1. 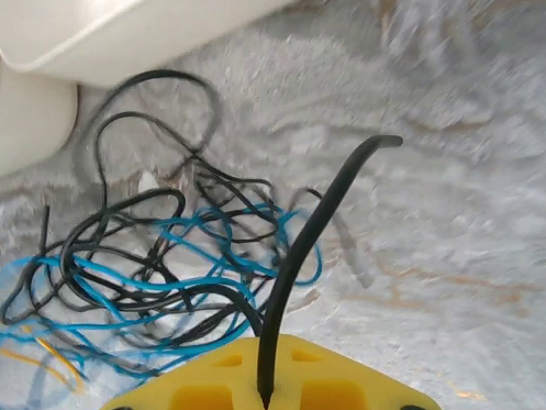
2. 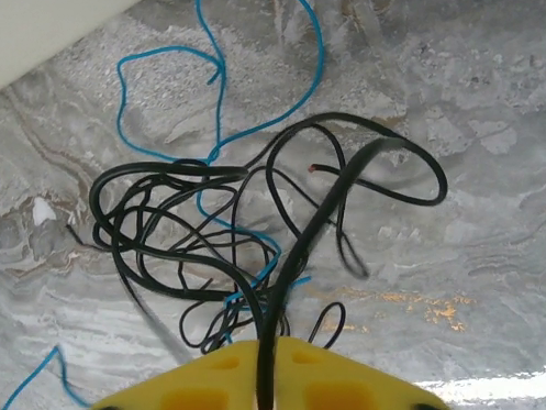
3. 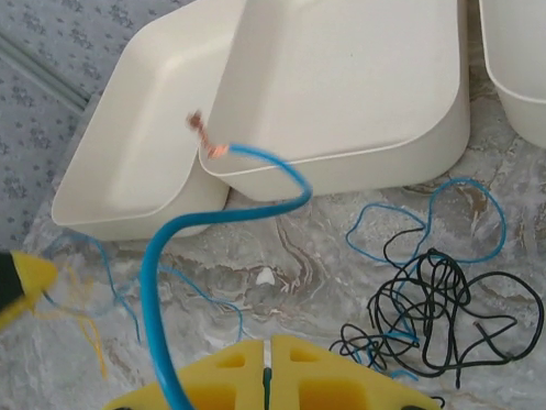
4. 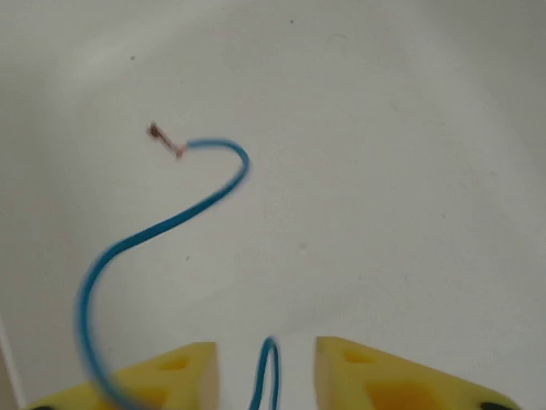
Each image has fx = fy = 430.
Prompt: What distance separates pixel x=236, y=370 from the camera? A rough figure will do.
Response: About 23 centimeters.

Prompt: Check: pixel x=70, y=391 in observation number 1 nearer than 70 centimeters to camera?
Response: Yes.

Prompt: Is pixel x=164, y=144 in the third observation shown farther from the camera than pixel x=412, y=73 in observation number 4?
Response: Yes.

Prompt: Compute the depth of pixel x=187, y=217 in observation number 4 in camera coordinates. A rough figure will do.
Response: About 24 centimeters.

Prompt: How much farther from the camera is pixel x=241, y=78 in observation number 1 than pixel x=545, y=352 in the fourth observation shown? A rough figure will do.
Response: 7 centimeters.

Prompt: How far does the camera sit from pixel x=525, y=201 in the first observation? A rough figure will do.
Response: About 19 centimeters.

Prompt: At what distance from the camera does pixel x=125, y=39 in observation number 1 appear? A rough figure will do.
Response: About 25 centimeters.

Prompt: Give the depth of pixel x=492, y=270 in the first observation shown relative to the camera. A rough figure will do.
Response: About 19 centimeters.

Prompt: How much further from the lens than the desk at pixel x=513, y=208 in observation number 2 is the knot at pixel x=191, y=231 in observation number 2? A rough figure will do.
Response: About 6 centimeters.

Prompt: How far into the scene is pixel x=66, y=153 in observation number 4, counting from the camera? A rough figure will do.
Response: About 25 centimeters.

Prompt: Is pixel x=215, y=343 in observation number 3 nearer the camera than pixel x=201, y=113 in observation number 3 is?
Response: Yes.

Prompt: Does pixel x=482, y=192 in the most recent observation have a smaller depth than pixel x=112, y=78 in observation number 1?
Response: Yes.

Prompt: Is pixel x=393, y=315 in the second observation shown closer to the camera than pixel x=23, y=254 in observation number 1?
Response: Yes.

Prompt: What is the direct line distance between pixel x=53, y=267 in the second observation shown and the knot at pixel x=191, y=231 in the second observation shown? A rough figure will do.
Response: About 11 centimeters.

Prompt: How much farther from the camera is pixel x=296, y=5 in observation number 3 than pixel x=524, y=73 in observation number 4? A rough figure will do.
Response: 42 centimeters.

